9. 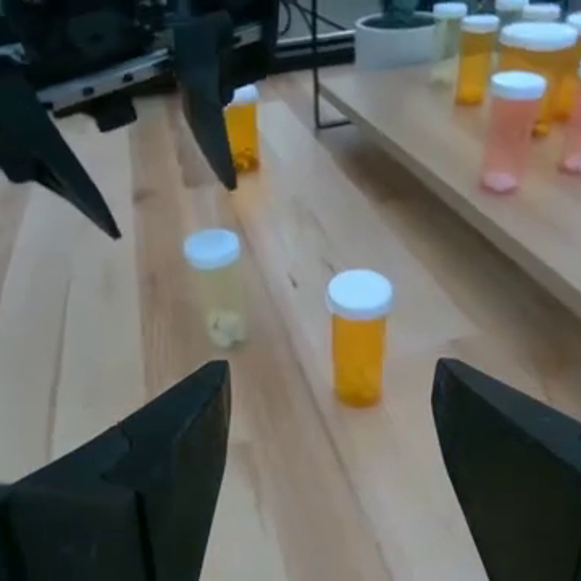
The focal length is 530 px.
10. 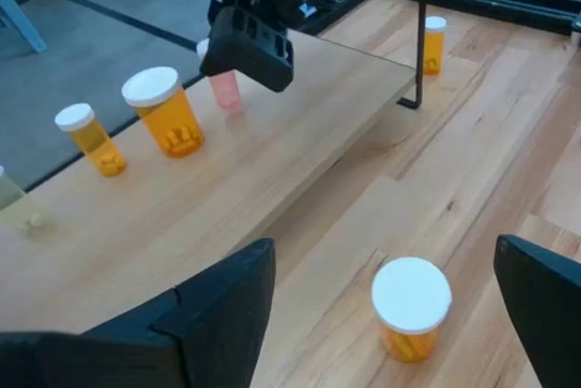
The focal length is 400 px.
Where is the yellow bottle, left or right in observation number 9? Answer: right
